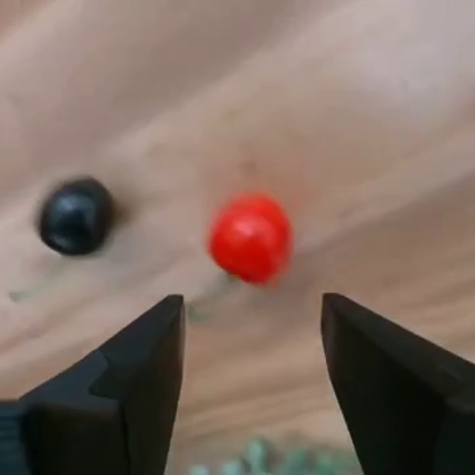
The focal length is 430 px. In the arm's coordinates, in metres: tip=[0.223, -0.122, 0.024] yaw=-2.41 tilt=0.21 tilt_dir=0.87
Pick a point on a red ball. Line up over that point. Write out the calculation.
Red ball: pixel (251, 238)
Going straight down, the gripper lands at: (266, 280)
Offset right in the image ≈ -0.004 m
Offset up in the image ≈ 0.013 m
Image right, in the arm's axes = (cos(yaw), sin(yaw)) = (cos(-2.41), sin(-2.41)) = (-0.744, -0.668)
Image up, in the arm's axes = (-sin(yaw), cos(yaw)) = (0.668, -0.744)
Move = offset right × image right + offset up × image up = -0.004 × (-0.744, -0.668) + 0.013 × (0.668, -0.744) = (0.012, -0.007) m
Target = tip + move = (0.223, -0.122) + (0.012, -0.007) = (0.235, -0.129) m
Distance to move = √(0.012² + (-0.007)²) = 0.014 m
Already lined up (within 0.02 m)? 0.014 < 0.02, so yes
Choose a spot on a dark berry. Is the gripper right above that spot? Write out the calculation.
Dark berry: pixel (77, 215)
Going straight down, the gripper lands at: (266, 280)
Offset right in the image ≈ -0.056 m
Offset up in the image ≈ 0.017 m
Image right, in the arm's axes = (cos(yaw), sin(yaw)) = (cos(-2.41), sin(-2.41)) = (-0.744, -0.668)
Image up, in the arm's axes = (-sin(yaw), cos(yaw)) = (0.668, -0.744)
Move = offset right × image right + offset up × image up = -0.056 × (-0.744, -0.668) + 0.017 × (0.668, -0.744) = (0.053, 0.025) m
Target = tip + move = (0.223, -0.122) + (0.053, 0.025) = (0.276, -0.097) m
Distance to move = √(0.053² + 0.025²) = 0.059 m
Lined up (within 0.02 m)? 0.059 ≥ 0.02, so no
